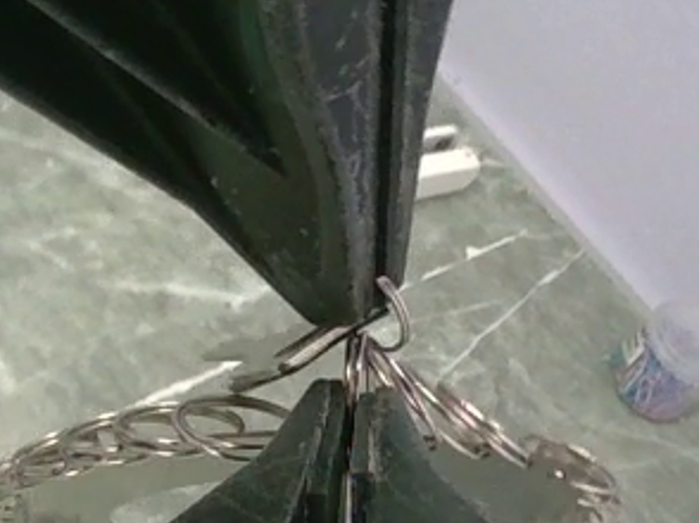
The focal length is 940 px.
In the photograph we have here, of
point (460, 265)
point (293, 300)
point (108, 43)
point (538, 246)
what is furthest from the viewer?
point (538, 246)

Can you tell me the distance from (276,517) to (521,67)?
25.38 inches

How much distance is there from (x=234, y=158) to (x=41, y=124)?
0.455 m

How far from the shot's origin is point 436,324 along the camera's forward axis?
0.564 meters

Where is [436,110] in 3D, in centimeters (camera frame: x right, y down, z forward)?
(6.5, -11.1, 69.4)

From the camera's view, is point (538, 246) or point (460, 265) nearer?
point (460, 265)

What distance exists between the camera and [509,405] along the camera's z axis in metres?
0.545

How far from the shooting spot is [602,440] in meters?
0.554

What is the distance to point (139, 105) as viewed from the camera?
0.132m

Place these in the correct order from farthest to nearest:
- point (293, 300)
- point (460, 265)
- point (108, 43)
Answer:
point (460, 265), point (293, 300), point (108, 43)

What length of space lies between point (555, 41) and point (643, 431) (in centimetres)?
28.3

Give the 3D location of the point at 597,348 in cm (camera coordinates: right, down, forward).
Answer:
(16.2, 5.7, 60.3)

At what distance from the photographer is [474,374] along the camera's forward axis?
549 mm

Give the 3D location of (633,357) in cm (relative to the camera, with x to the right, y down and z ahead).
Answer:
(17.7, 6.0, 57.2)

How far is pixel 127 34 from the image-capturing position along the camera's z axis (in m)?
0.109

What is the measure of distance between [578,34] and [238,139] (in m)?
0.581

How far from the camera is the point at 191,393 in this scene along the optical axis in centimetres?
47.2

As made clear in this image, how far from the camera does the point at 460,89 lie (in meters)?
0.738

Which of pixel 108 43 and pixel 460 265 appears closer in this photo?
pixel 108 43

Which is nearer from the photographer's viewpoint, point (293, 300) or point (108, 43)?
point (108, 43)

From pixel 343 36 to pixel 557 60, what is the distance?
1.998 ft

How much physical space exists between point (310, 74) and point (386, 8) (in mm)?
16

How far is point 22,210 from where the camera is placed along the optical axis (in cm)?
50.4
